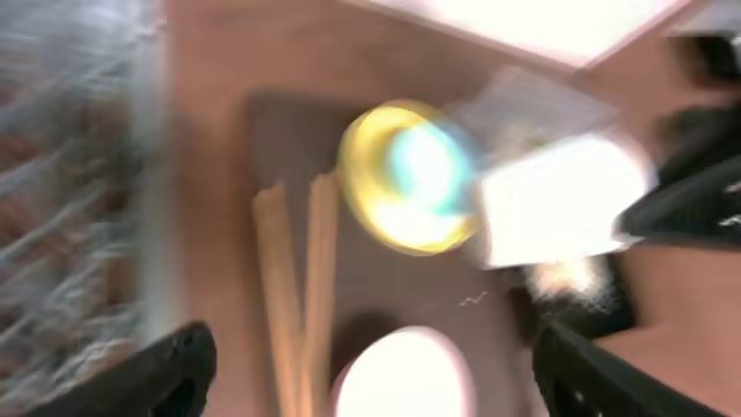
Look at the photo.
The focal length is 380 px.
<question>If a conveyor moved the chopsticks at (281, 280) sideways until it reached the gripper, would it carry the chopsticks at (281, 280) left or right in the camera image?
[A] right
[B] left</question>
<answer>A</answer>
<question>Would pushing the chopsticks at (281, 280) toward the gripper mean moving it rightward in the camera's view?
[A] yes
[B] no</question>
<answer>A</answer>
